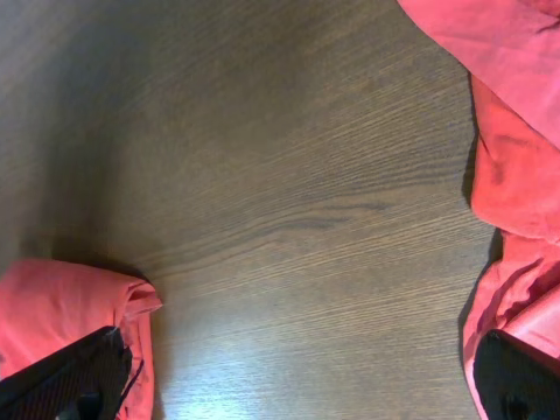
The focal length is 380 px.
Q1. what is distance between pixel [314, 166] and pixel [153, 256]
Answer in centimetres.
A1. It comes to 21 cm.

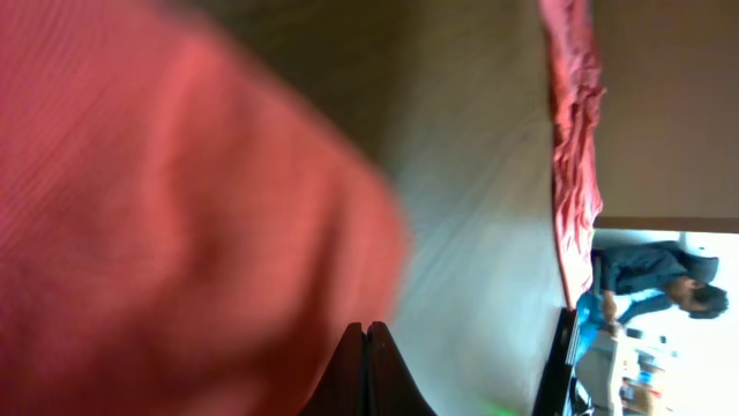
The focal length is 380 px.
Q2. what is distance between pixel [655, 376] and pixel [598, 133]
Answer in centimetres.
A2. It comes to 269 cm.

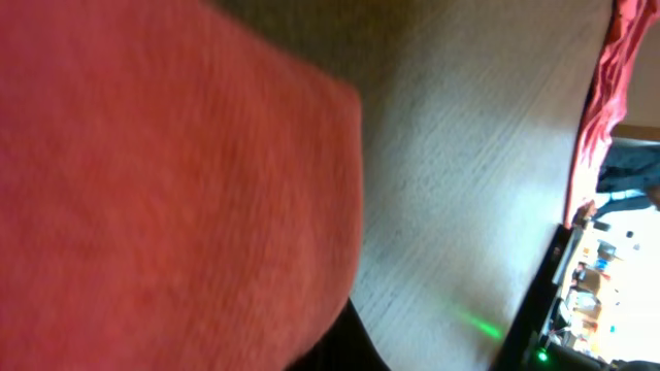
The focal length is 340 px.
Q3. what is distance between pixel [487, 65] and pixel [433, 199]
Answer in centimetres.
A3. It comes to 6 cm.

